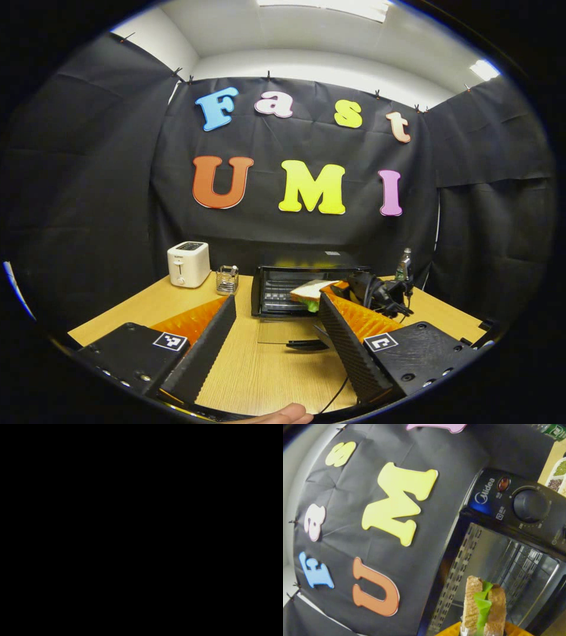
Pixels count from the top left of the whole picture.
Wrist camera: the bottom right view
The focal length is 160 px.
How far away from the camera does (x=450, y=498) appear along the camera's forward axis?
60.7 centimetres

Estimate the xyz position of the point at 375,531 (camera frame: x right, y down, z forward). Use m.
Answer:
(-0.233, 0.000, 0.730)

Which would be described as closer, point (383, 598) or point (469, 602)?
point (469, 602)

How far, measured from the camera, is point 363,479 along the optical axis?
0.740 meters

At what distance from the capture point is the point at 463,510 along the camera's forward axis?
13.6 centimetres

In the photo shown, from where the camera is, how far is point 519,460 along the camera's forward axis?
1.688 feet

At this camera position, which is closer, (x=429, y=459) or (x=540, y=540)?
(x=540, y=540)

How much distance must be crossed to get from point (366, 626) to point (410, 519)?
2.774ft

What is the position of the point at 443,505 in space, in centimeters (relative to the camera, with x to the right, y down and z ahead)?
(6.9, -10.9, 61.7)

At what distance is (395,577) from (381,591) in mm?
145

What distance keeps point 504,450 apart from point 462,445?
173mm

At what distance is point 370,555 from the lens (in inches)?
29.51

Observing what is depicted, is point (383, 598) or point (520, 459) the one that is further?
point (383, 598)

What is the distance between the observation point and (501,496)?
12.5 centimetres

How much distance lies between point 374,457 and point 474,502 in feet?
2.567

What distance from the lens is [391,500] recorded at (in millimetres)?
691

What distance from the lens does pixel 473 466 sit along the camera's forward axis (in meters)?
0.569
